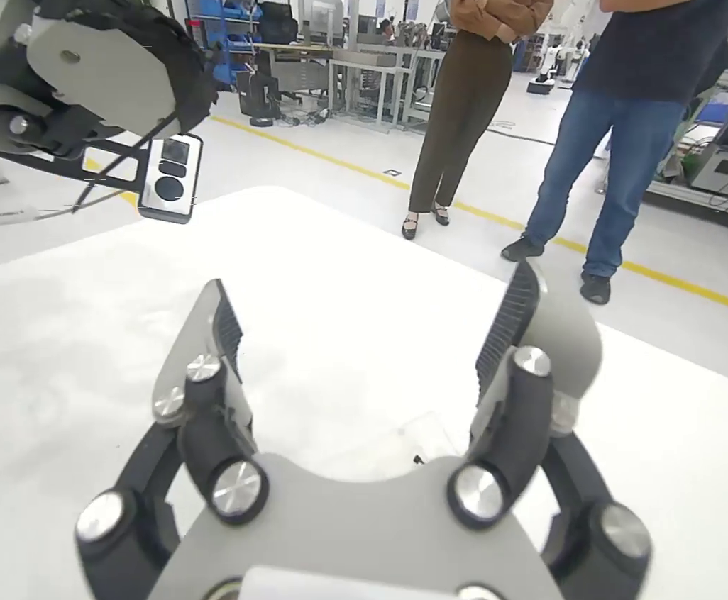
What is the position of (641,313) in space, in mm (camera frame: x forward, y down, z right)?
(1445, 52, 1243)

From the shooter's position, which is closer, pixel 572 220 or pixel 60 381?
pixel 60 381

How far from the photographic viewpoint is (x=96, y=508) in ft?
0.214

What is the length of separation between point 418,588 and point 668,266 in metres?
2.398

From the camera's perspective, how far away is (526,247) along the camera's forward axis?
1652 millimetres

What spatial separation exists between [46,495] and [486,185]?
8.999 feet

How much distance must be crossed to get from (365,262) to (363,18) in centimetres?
449.5

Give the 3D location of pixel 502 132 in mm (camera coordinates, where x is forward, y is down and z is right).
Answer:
(3672, -2069, 1700)

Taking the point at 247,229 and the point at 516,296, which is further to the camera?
the point at 247,229

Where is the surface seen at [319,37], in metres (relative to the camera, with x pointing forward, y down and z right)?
(3.390, -3.097, -0.523)

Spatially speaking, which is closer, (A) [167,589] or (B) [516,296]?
(A) [167,589]

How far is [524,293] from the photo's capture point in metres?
0.089

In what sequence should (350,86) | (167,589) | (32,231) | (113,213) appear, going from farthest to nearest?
(350,86), (113,213), (32,231), (167,589)

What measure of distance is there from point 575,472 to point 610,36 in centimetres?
159.1

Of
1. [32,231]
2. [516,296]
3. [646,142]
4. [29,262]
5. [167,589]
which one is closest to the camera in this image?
[167,589]

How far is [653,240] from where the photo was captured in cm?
196.2

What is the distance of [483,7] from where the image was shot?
44.59 inches

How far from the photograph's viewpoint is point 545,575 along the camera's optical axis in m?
0.052

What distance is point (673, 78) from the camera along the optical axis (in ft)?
3.232

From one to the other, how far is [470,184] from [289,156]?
1.552m

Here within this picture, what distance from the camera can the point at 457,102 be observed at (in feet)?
4.483

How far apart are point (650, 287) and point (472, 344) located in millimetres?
1825

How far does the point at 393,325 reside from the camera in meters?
0.357
